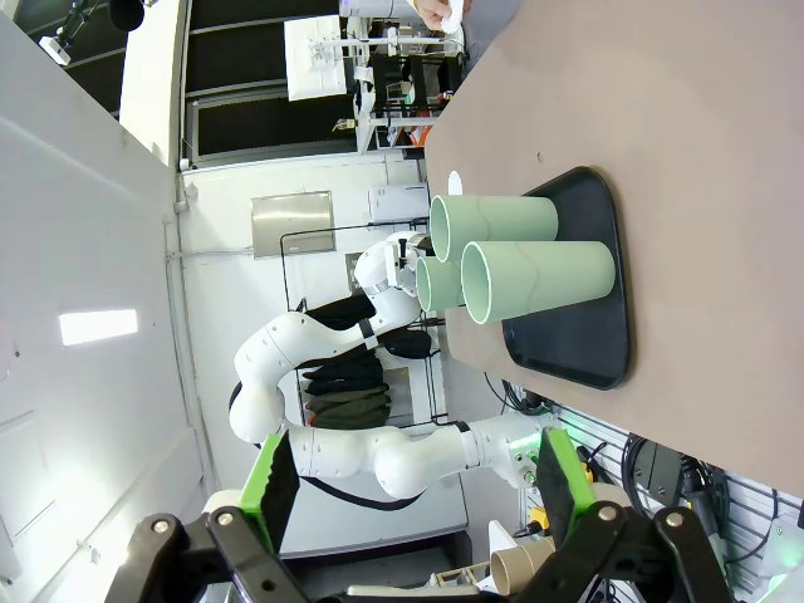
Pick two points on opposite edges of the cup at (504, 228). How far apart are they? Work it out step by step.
Actual size ≈ 16.9 cm
Opposite edges: (431, 228), (557, 228)
Size in the image = 557 − 431 = 126 px
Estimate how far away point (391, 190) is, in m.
4.242
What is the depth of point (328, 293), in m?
4.237
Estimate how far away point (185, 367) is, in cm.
374.4
